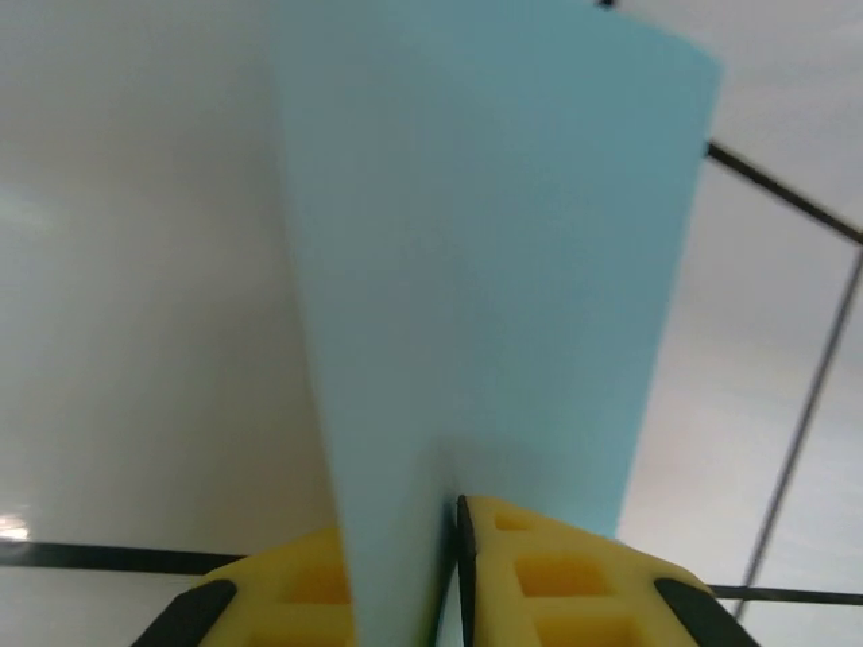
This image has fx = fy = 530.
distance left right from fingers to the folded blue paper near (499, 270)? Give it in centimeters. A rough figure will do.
Right by 1 cm.
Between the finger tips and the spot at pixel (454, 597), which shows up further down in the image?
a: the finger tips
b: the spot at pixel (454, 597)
b
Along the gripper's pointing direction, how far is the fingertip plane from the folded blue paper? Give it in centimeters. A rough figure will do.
3 cm.
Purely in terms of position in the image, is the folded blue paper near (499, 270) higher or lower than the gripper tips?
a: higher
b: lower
a
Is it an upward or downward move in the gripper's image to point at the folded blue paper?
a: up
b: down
a
